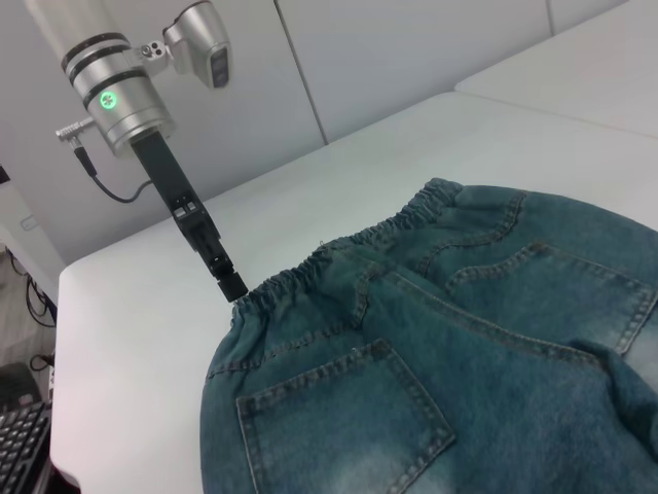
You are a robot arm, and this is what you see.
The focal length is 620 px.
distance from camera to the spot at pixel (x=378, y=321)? 46.5 centimetres.
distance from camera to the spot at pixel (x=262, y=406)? 43.1 centimetres.
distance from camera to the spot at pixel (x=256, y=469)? 38.6 centimetres.
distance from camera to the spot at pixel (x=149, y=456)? 44.6 centimetres.
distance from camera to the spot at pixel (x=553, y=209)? 51.8 centimetres.
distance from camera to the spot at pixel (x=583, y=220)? 49.4 centimetres.
